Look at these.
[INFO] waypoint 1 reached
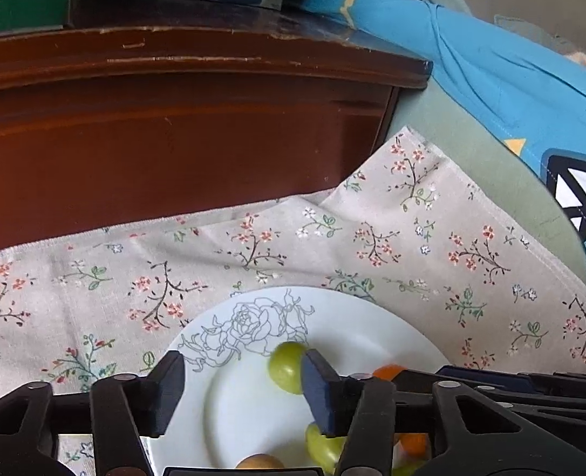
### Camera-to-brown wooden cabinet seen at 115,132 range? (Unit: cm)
24.6 centimeters

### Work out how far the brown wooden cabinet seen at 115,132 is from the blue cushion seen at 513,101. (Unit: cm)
31.0 centimeters

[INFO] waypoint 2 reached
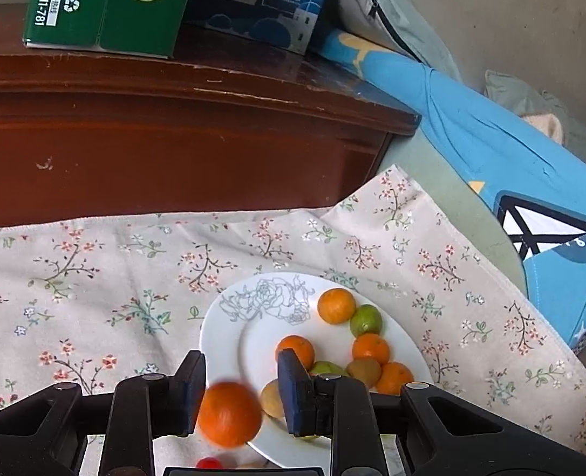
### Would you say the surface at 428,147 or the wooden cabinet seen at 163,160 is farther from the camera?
The surface at 428,147

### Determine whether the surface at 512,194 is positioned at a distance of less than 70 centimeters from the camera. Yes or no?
Yes

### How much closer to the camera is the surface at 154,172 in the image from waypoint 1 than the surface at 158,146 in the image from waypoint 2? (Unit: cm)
5.0 centimeters

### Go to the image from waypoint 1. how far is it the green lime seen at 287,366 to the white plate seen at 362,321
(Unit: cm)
8.6 centimeters

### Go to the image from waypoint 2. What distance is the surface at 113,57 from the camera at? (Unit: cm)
24.9 centimeters

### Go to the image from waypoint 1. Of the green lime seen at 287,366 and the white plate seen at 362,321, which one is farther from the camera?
The white plate

